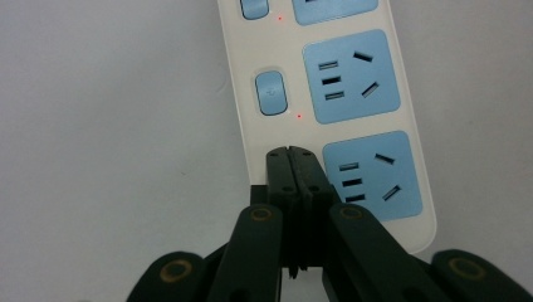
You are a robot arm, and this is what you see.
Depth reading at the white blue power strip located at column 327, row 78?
4.4 in from the camera.
